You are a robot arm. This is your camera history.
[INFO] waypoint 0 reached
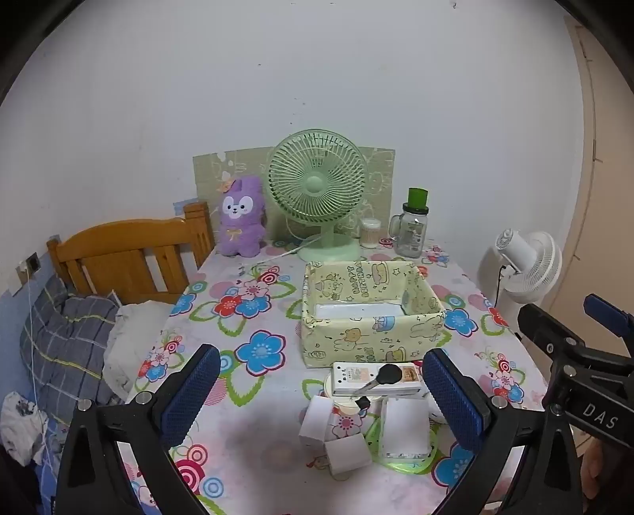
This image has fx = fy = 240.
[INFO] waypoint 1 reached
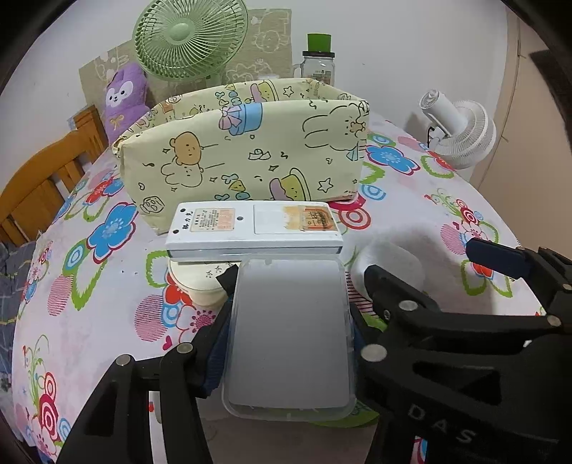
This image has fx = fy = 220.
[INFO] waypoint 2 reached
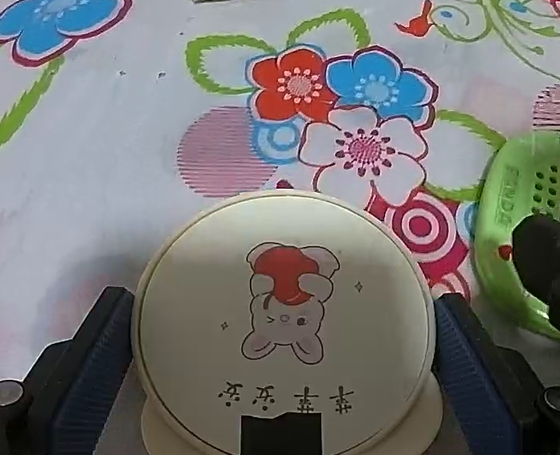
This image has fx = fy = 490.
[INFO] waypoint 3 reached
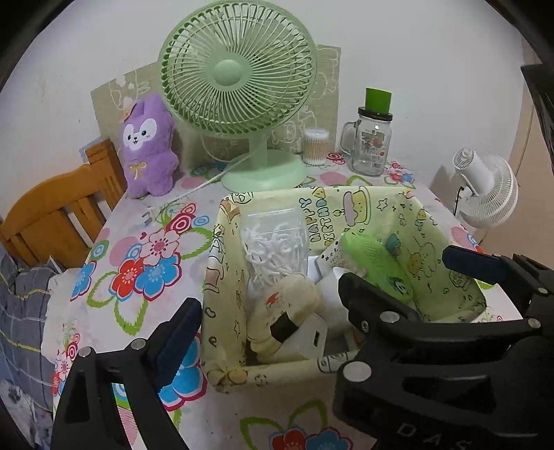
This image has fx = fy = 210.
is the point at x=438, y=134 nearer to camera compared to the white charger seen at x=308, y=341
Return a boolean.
False

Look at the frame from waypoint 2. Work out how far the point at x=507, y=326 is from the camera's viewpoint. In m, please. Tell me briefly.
0.122 m.

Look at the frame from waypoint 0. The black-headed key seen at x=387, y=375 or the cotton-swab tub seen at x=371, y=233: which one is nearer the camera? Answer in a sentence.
The nearer one is the black-headed key.

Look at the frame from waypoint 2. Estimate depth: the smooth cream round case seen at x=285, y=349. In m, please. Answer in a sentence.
The depth is 0.111 m.

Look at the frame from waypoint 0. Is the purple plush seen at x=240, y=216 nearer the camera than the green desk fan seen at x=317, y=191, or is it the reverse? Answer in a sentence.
The closer one is the green desk fan.

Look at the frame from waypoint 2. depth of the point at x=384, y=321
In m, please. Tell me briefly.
Depth: 0.115 m.

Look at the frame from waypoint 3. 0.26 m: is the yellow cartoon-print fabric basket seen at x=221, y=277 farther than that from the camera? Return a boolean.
False

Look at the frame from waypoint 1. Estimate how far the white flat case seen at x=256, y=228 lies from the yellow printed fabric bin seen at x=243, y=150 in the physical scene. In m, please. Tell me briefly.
Around 0.056 m, point to point.

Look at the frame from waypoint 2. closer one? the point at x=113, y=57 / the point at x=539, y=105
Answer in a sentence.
It looks like the point at x=539, y=105 is nearer.

